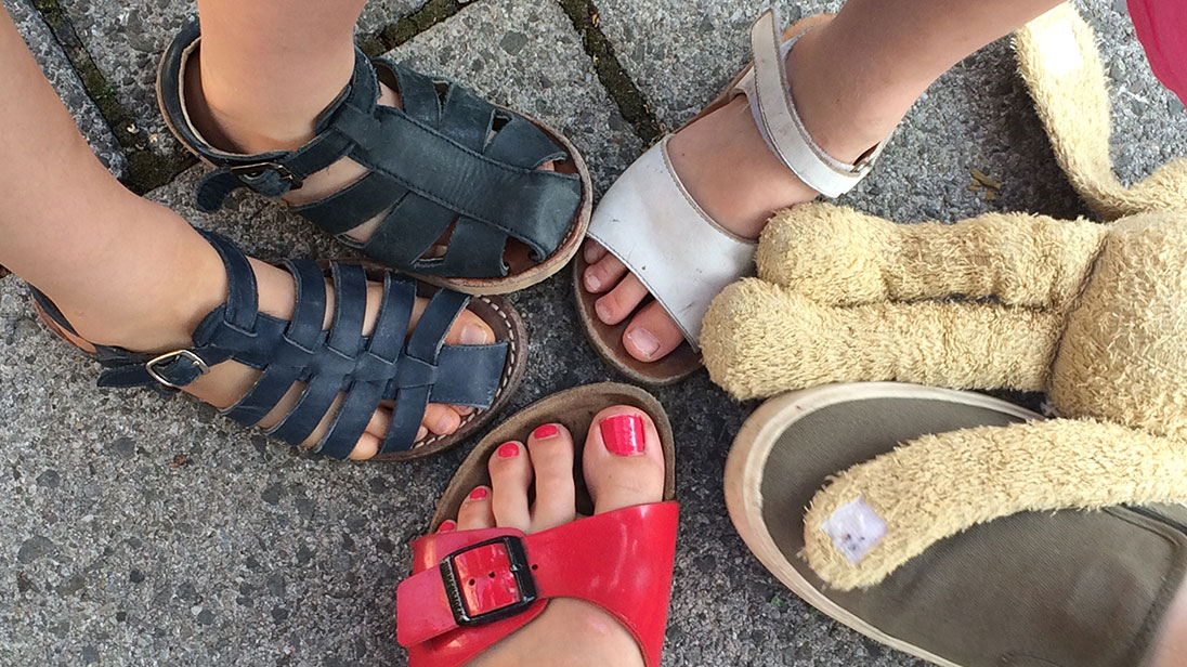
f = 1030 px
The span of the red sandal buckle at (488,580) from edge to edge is 29 millimeters.
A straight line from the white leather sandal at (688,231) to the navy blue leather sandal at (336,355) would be 123 millimeters long.
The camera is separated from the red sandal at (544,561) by 344 millimeters.
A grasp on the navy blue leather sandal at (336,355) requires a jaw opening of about 64 millimeters.
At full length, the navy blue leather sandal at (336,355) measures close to 158 millimeters.
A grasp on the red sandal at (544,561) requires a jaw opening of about 93 millimeters.
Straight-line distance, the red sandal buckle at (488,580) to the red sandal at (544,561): 19 millimeters.
